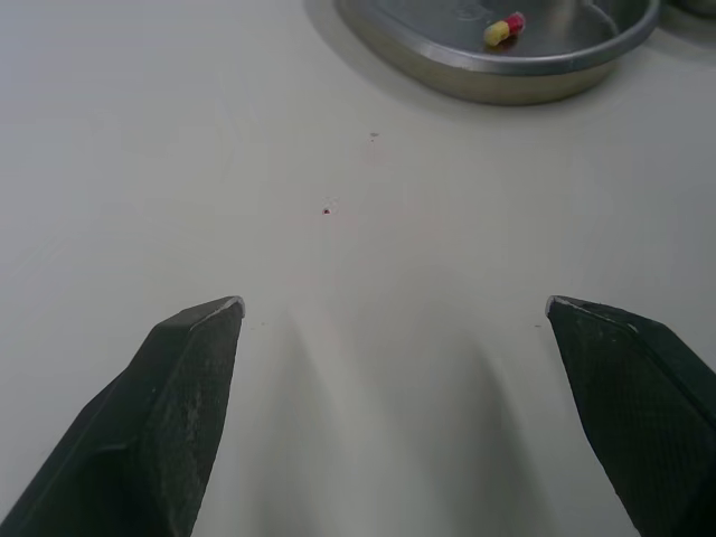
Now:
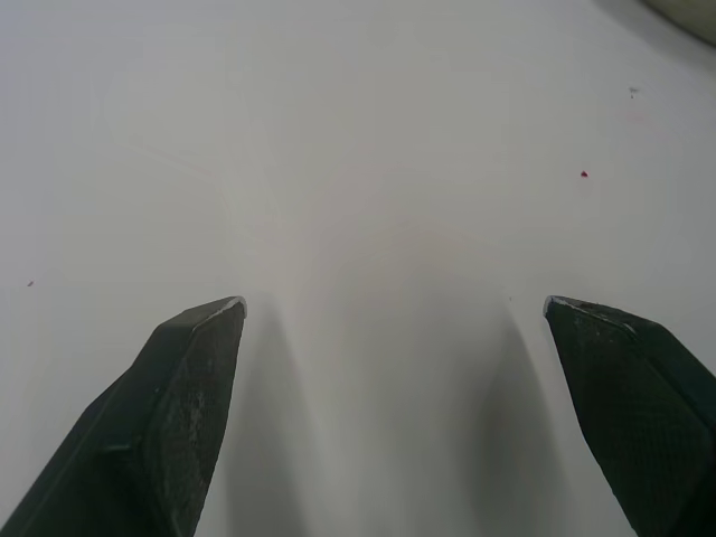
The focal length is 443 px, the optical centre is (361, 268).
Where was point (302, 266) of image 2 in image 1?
[95, 315]
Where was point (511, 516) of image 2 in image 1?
[258, 513]
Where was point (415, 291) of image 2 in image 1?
hidden
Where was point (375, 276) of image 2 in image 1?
[158, 315]
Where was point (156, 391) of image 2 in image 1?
on the gripper
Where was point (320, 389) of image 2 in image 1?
hidden
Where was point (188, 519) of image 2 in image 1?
on the gripper
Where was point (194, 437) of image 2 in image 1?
on the gripper
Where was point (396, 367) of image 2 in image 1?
hidden
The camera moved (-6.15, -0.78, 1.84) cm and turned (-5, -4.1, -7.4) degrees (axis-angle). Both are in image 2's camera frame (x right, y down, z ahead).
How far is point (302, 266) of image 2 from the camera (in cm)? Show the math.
Same point in image 1: (95, 315)
Lens distortion: small
Without the rotation = (95, 315) rotated by (5, 4.1, 7.4) degrees = (136, 244)
Disparity in x = 136 - 302 = -166 px
Pixels from centre = 136 - 361 = -225 px
Depth = (focal length × move right - pixels from centre × move ahead) / disparity = (443 × (-6.15) - (-225) × 1.84) / (-166) = (-2724.45 - (-414)) / (-166) = -2310.45 / (-166) = 13.9 cm
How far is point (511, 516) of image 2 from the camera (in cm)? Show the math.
Same point in image 1: (258, 513)
Lens distortion: small
Without the rotation = (258, 513) rotated by (5, 4.1, 7.4) degrees = (268, 449)
Disparity in x = 268 - 511 = -243 px
Pixels from centre = 268 - 361 = -93 px
Depth = (focal length × move right - pixels from centre × move ahead) / disparity = (443 × (-6.15) - (-93) × 1.84) / (-243) = (-2724.45 - (-171.12)) / (-243) = -2553.33 / (-243) = 10.5 cm
